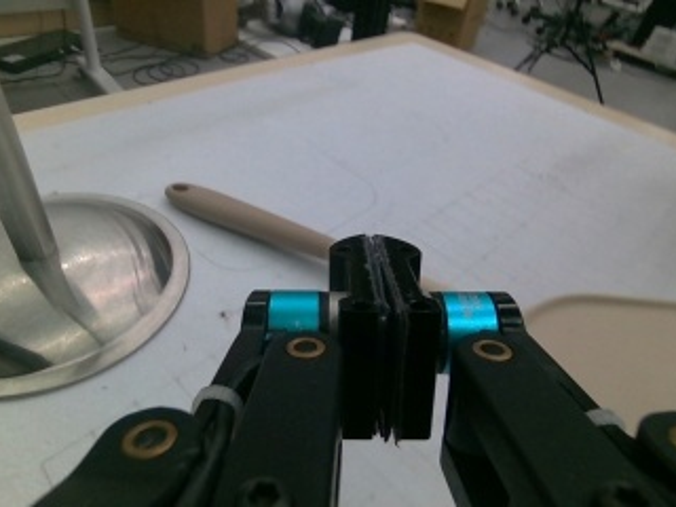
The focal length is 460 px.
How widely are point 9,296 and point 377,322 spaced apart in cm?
22.2

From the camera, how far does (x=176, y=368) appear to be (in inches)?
8.42

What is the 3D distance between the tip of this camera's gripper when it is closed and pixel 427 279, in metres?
0.17

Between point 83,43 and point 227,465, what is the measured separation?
206.2 cm

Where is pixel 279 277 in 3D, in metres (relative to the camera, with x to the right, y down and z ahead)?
(-0.034, 0.014, 0.268)

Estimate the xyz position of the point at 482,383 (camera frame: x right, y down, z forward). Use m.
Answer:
(0.020, 0.018, 0.064)

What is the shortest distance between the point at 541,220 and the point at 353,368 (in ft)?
1.03

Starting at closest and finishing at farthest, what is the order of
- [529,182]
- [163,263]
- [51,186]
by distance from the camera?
[163,263] → [51,186] → [529,182]

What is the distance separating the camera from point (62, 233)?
10.08 inches

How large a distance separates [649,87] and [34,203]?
11.450 feet

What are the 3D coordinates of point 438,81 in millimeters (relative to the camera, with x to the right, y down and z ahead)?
(117, -202, 541)

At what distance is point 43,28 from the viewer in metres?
2.02

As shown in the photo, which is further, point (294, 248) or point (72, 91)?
point (72, 91)

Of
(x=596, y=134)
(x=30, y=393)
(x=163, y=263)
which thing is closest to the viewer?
(x=30, y=393)

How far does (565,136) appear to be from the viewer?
18.51 inches

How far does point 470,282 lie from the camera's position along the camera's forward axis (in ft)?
0.94

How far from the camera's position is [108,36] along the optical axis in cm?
220.0

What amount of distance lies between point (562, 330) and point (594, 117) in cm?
36.0

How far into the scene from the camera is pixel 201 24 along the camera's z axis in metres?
2.07

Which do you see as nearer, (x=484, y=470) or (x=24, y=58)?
(x=484, y=470)

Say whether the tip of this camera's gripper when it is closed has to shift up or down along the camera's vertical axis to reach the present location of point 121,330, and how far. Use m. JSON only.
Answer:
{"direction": "down", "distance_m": 0.030}

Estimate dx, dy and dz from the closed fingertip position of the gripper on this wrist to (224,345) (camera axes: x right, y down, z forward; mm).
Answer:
(-63, 38, 113)

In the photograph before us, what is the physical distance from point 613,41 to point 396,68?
11.552ft

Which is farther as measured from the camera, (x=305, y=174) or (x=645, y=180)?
(x=645, y=180)

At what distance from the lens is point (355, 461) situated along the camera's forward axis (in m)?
0.19

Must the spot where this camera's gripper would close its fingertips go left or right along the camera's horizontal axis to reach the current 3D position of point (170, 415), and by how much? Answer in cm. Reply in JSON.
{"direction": "left", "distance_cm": 2.8}

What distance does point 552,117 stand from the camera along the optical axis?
0.50 metres
